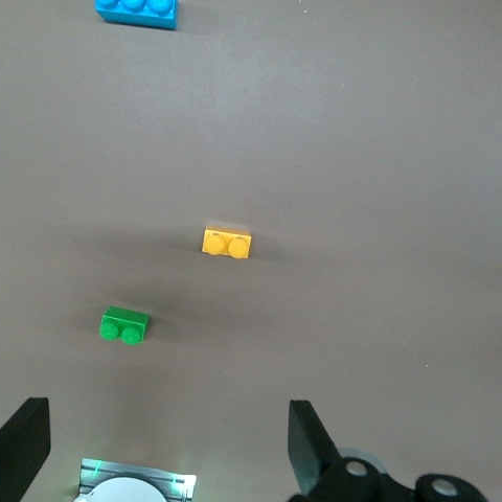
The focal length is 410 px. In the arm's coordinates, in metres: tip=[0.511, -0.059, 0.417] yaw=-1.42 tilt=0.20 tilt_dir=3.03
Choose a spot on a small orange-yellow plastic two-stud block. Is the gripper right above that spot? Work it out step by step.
Small orange-yellow plastic two-stud block: pixel (220, 241)
Spot straight below the gripper: (204, 216)
Error right in the picture ≈ 0.022 m
Error up in the picture ≈ -0.027 m
Picture right, in the arm's axes = (cos(yaw), sin(yaw)) = (cos(-1.42), sin(-1.42)) = (0.150, -0.989)
Picture up, in the arm's axes = (-sin(yaw), cos(yaw)) = (0.989, 0.150)
Move = error right × picture right + error up × picture up = 0.022 × (0.150, -0.989) + (-0.027) × (0.989, 0.150) = (-0.023, -0.026) m
New position = tip + move = (0.511, -0.059) + (-0.023, -0.026) = (0.488, -0.085) m
Distance to move = √((-0.023)² + (-0.026)²) = 0.035 m
Lined up (within 0.02 m)? 0.035 ≥ 0.02, so no
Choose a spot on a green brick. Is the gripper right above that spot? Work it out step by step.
Green brick: pixel (120, 323)
Spot straight below the gripper: (204, 216)
Error right in the picture ≈ -0.122 m
Error up in the picture ≈ -0.148 m
Picture right, in the arm's axes = (cos(yaw), sin(yaw)) = (cos(-1.42), sin(-1.42)) = (0.150, -0.989)
Picture up, in the arm's axes = (-sin(yaw), cos(yaw)) = (0.989, 0.150)
Move = error right × picture right + error up × picture up = -0.122 × (0.150, -0.989) + (-0.148) × (0.989, 0.150) = (-0.165, 0.098) m
New position = tip + move = (0.511, -0.059) + (-0.165, 0.098) = (0.346, 0.039) m
Distance to move = √((-0.165)² + 0.098²) = 0.192 m
Lined up (within 0.02 m)? 0.192 ≥ 0.02, so no
